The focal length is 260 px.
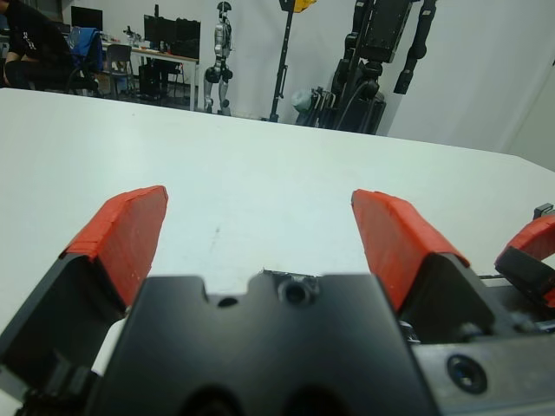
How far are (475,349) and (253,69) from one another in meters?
2.545

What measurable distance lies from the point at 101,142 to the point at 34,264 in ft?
0.813

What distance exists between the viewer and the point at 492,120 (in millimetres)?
2011

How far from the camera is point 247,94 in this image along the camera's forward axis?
234.3cm

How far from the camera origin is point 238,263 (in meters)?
0.192

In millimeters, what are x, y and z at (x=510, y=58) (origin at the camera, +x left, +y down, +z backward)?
(-1796, -1162, -1807)

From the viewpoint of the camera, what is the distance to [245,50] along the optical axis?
7.107 ft

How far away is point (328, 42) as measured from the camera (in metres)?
2.137

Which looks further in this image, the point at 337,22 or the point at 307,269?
the point at 337,22

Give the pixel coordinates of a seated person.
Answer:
[30,48]

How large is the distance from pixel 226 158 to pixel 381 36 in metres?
1.247

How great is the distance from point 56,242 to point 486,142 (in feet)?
9.236

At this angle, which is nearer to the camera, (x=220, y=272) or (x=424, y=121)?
(x=220, y=272)

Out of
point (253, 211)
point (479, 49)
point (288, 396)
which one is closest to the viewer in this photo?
point (288, 396)

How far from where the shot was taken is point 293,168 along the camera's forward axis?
390 millimetres

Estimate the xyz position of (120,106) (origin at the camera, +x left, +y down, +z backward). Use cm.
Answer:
(29.6, -23.7, -54.6)

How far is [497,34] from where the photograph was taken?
1759 millimetres

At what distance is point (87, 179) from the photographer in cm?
26.2
